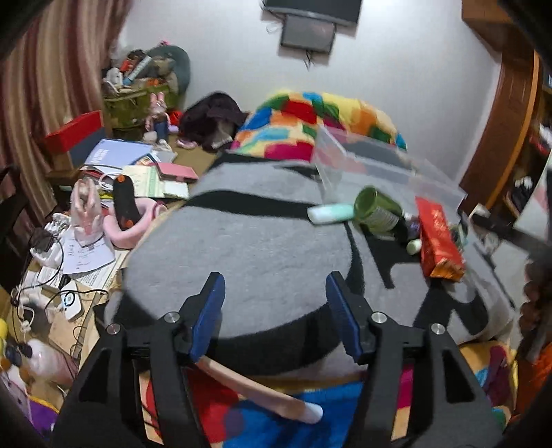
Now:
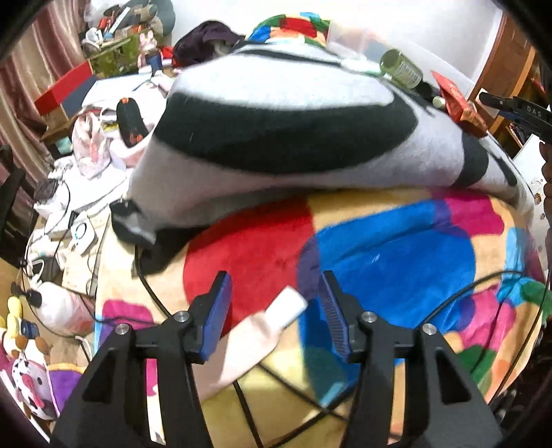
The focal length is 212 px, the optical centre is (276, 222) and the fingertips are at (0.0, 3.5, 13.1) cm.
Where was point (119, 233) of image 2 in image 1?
[98, 328]
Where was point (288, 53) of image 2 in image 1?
[256, 195]
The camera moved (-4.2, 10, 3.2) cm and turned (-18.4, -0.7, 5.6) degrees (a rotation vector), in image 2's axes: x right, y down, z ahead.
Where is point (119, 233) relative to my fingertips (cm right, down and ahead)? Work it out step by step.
Match in image 1: (98, 328)
Lens distortion: too large to triangulate
Depth by eye ≈ 20.7 cm
Right of the camera ≈ -19.2 cm
Down from the camera ≈ 1.4 cm
Offset = (right, down, depth) - fingertips = (-19.2, 1.4, 20.7) - (0.0, 3.5, 13.1) = (-19.2, -2.1, 7.6) cm
Would the fingertips close on that exact spot? no
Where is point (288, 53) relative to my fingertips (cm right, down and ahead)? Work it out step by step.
Match in image 1: (256, 195)
Lens distortion: too large to triangulate
Depth by eye ≈ 20.2 cm
Right of the camera ≈ 1.6 cm
Down from the camera ≈ -21.0 cm
Offset = (right, down, depth) - fingertips = (1.6, -21.0, 20.2) - (0.0, 3.5, 13.1) = (1.6, -24.5, 7.1) cm
Would the fingertips close on that exact spot? no
